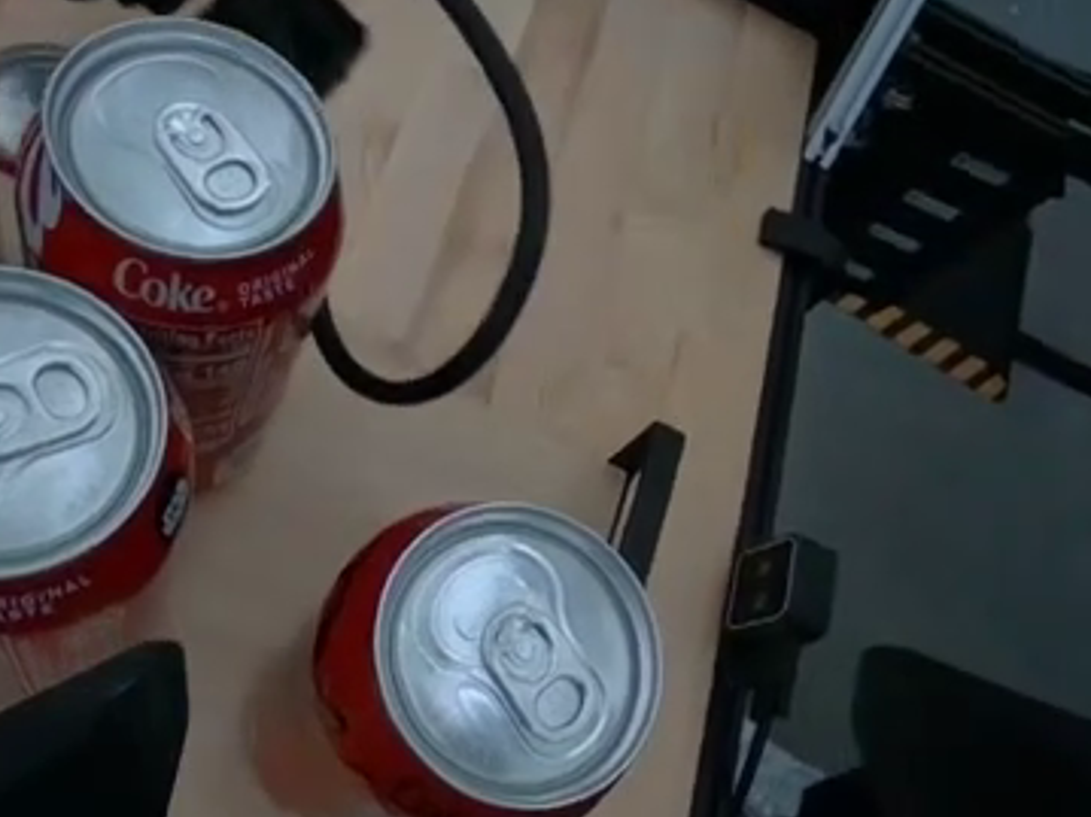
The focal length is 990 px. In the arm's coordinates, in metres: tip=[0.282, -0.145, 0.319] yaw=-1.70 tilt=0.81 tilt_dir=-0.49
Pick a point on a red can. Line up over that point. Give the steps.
Red can: pixel (484, 639)
Where the gripper would land: (374, 771)
Offset right in the picture ≈ 0.016 m
Offset up in the picture ≈ 0.022 m
Picture right, in the arm's axes = (cos(yaw), sin(yaw)) = (cos(-1.70), sin(-1.70)) = (-0.129, -0.992)
Picture up, in the arm's axes = (-sin(yaw), cos(yaw)) = (0.992, -0.129)
Move = offset right × picture right + offset up × picture up = 0.016 × (-0.129, -0.992) + 0.022 × (0.992, -0.129) = (0.020, -0.019) m
New position = tip + move = (0.282, -0.145) + (0.020, -0.019) = (0.302, -0.164) m
Length of the move = √(0.020² + (-0.019)²) = 0.028 m
Lined up already (within 0.02 m)? 0.028 ≥ 0.02, so no
